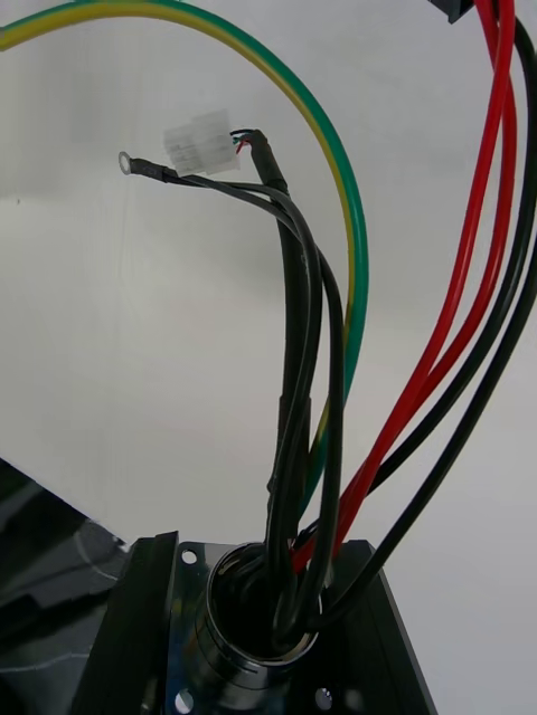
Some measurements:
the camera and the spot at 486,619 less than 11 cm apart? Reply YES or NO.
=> NO
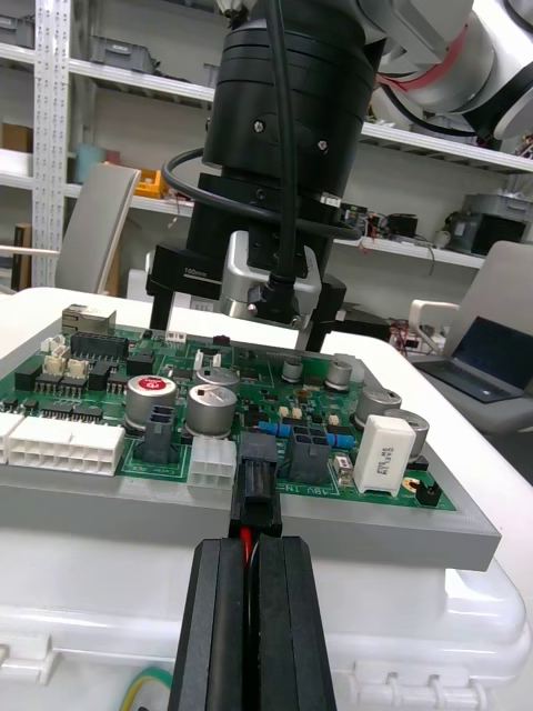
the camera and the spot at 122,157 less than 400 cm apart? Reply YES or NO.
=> YES
